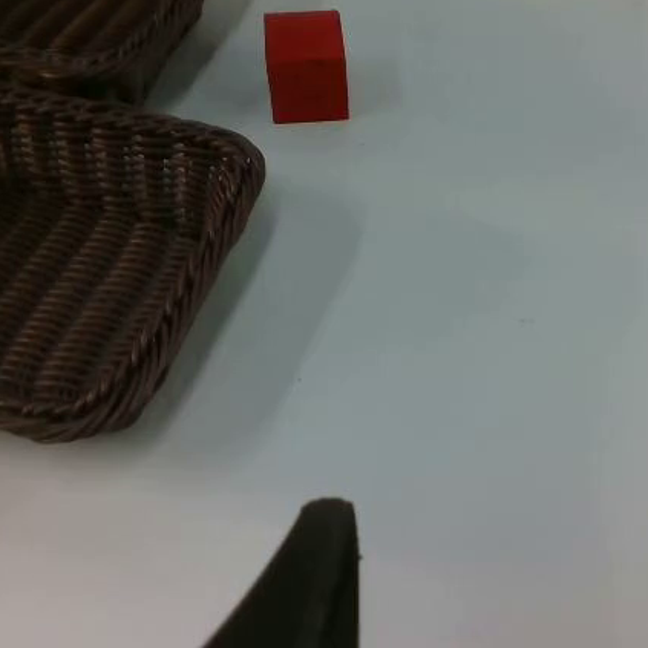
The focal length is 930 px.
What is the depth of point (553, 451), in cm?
44.0
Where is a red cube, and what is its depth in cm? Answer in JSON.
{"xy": [307, 63], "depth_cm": 56.2}
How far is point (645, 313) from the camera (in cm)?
49.5
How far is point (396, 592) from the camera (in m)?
0.396
